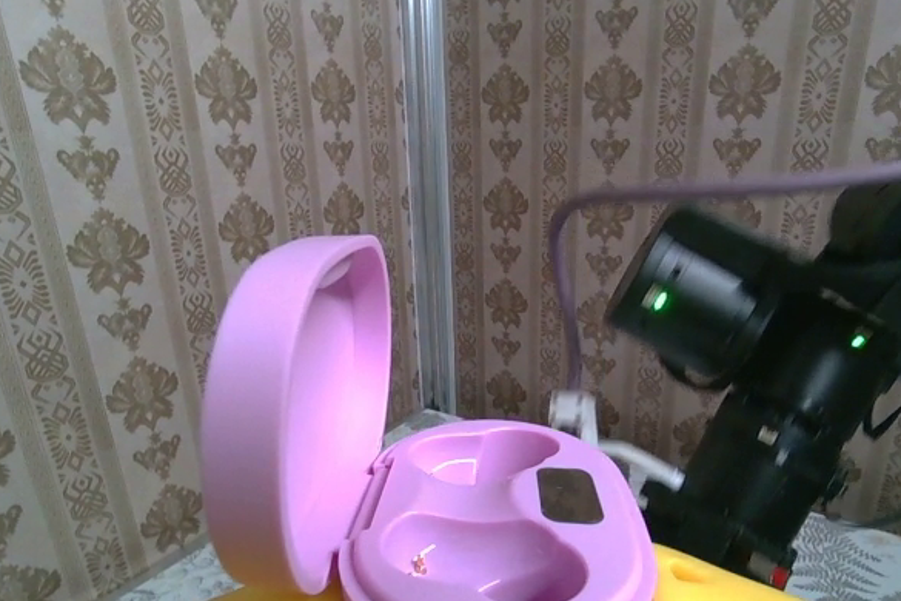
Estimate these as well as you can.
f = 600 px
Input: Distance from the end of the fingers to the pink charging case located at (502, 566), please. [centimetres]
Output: around 1.8 centimetres
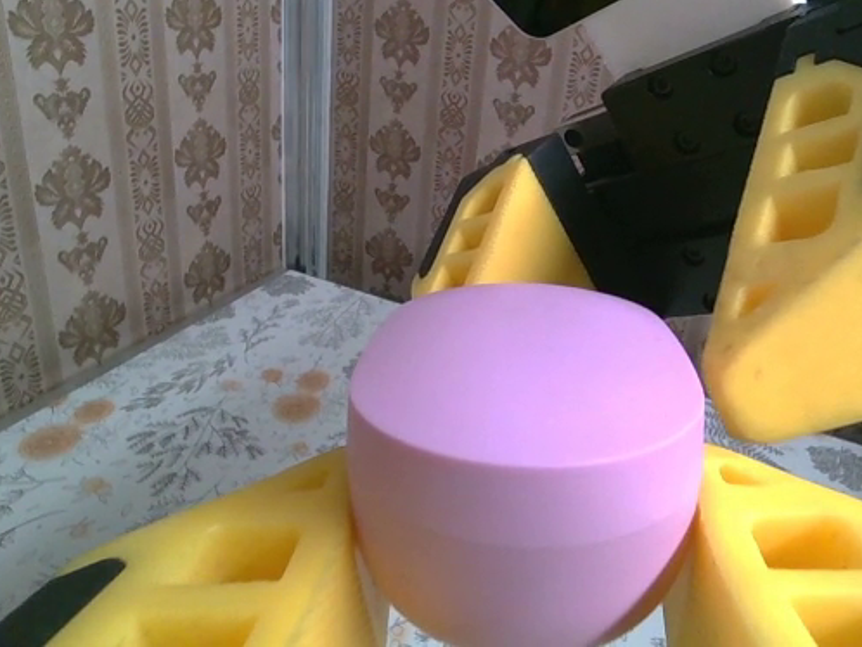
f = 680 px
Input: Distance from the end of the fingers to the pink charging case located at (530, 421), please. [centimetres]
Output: around 3.4 centimetres
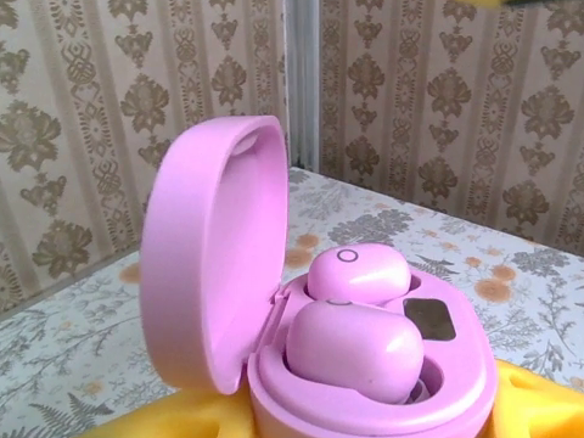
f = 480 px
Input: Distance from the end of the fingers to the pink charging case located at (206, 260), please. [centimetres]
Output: around 5.3 centimetres
